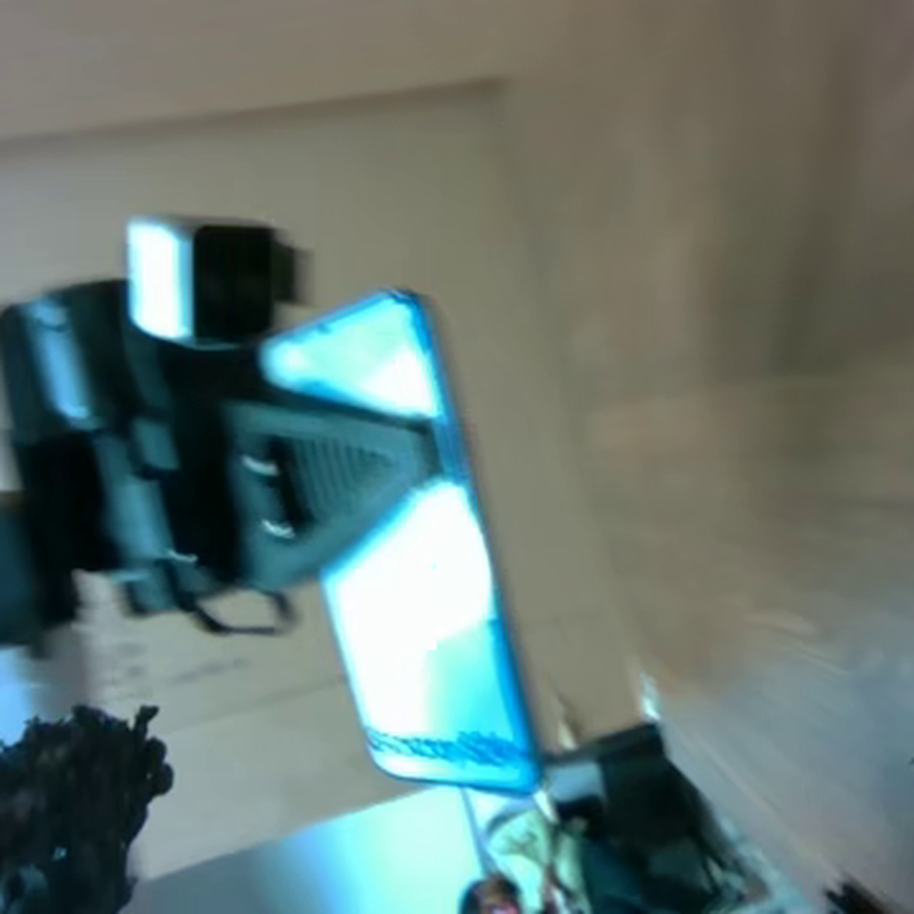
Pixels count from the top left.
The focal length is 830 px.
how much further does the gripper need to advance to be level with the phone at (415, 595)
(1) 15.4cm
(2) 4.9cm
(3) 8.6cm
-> (1) 15.4cm
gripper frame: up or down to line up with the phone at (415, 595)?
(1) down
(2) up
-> (1) down
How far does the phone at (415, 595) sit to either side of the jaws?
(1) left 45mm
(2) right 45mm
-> (1) left 45mm
